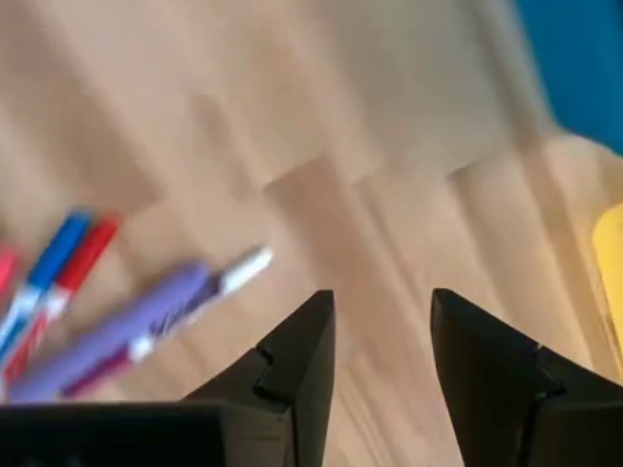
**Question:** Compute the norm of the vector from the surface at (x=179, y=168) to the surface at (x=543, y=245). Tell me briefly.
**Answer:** I get 0.222 m.

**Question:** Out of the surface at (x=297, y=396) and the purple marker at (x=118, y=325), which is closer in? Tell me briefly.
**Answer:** The surface at (x=297, y=396) is in front.

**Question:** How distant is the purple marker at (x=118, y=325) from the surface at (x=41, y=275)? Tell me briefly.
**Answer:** Around 0.045 m.

